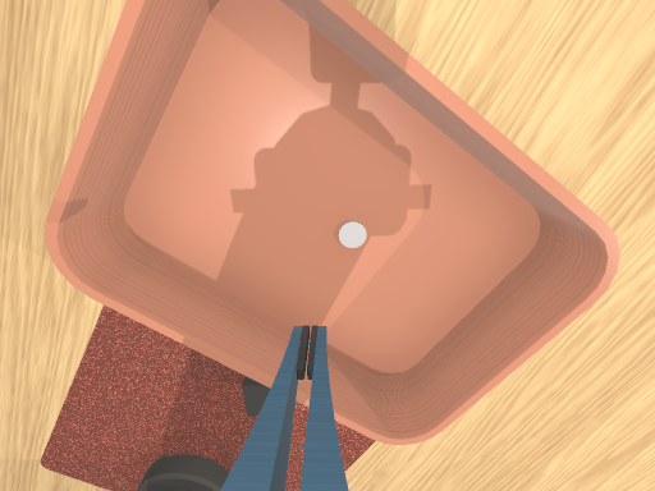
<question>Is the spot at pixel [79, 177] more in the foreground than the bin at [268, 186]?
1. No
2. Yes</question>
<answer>2. Yes</answer>
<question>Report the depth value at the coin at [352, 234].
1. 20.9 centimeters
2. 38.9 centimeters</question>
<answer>1. 20.9 centimeters</answer>
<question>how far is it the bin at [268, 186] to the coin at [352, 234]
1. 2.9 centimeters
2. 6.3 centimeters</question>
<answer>2. 6.3 centimeters</answer>
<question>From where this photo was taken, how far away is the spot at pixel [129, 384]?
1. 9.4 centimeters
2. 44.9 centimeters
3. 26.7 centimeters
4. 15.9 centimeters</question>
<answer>3. 26.7 centimeters</answer>
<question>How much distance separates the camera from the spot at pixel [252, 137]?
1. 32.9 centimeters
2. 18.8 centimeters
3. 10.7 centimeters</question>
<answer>2. 18.8 centimeters</answer>
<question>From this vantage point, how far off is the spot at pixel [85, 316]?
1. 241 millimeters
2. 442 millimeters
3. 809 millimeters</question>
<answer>1. 241 millimeters</answer>
